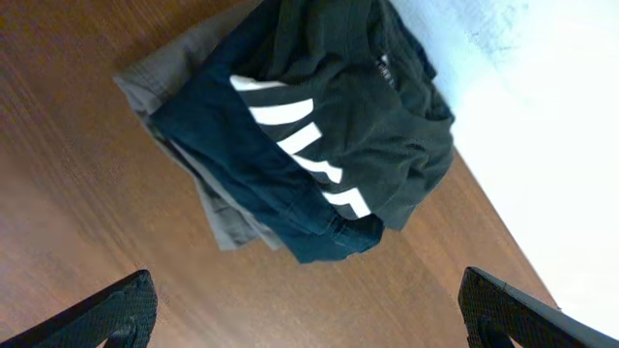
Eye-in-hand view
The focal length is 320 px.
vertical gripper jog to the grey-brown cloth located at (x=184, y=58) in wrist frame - Up by 4 cm.
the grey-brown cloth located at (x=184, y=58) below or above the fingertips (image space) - Above.
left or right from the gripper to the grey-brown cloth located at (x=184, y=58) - Left.
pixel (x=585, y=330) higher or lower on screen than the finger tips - Lower.
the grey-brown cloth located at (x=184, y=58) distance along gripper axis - 26 cm.
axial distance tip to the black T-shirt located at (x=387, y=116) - 20 cm.
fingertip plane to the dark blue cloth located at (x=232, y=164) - 19 cm.
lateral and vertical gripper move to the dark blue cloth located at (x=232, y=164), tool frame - Left by 7 cm, then down by 5 cm.
